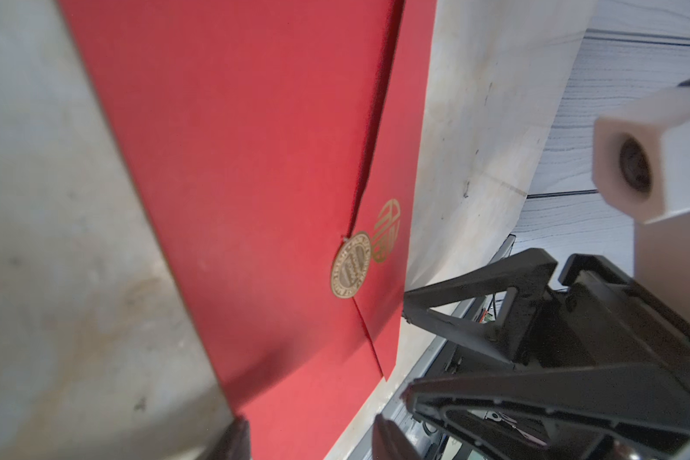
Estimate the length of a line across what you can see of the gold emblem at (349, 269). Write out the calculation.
Real size: about 2.5 cm
Opposite edges: (340, 298), (362, 232)
Apparent size = sqrt((362 - 340)^2 + (298 - 232)^2) = 70 px
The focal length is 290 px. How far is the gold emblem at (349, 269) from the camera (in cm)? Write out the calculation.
Distance from the camera = focal length * real size / apparent size = 290 * 2.5 / 70 = 10.4 cm
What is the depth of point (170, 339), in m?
0.062
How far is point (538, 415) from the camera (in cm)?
9.7
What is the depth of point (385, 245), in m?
0.126
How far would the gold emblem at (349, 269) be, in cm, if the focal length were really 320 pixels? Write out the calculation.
Distance from the camera = focal length * real size / apparent size = 320 * 2.5 / 70 = 11.4 cm
